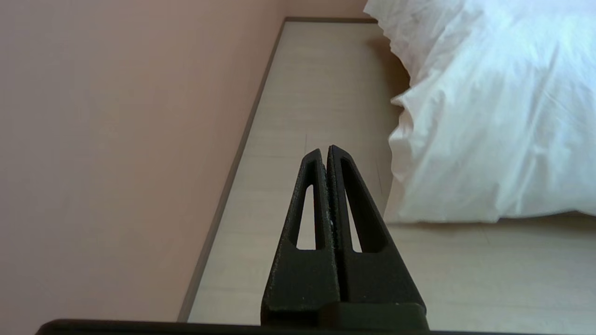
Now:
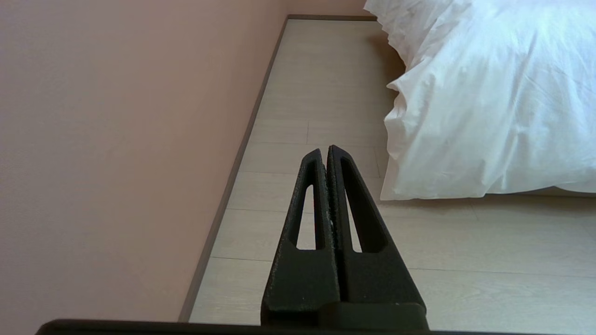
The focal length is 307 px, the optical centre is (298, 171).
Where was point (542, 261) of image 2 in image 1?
[560, 291]
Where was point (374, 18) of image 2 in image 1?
[375, 22]
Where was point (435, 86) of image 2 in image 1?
[445, 104]
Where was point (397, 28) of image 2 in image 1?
[400, 34]
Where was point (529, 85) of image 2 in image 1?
[550, 103]
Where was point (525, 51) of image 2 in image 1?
[546, 65]
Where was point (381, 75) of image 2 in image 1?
[382, 81]
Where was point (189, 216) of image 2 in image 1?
[173, 248]
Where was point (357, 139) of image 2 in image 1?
[358, 151]
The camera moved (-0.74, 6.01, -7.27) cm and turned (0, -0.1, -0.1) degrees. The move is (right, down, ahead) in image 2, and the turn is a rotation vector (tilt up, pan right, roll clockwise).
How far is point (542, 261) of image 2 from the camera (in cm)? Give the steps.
Same point in image 1: (560, 291)
Lens distortion: small
With the camera's turn undone = (560, 291) rotated by (0, 0.1, 0.1) degrees = (561, 292)
Parallax in y = 292 - 261 = 31 px
Pixels from centre = 292 - 171 = 121 px
Depth = (focal length * move down - pixels from centre * move ahead) / parallax = (307 * 6.01 - 121 * (-7.27)) / 31 = (1845.07 - (-879.67)) / 31 = 2724.74 / 31 = 87.9 cm
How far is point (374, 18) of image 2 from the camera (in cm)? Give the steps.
Same point in image 1: (375, 22)
Lens distortion: small
With the camera's turn undone = (375, 22) rotated by (0, 0.1, 0.1) degrees = (376, 22)
Parallax in y = 22 - 18 = 4 px, too small to triangulate
Estimated depth: about 269.9 cm
